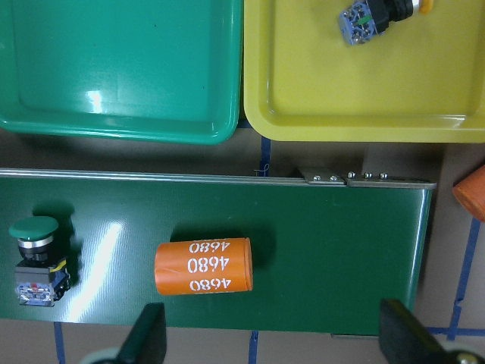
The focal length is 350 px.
Can you see if the green button is left of the fingertips? (Y/N)
Answer:
Y
Along the gripper's pointing direction, how far is the fingertip plane from the green button in mm?
Answer:
roughly 154 millimeters
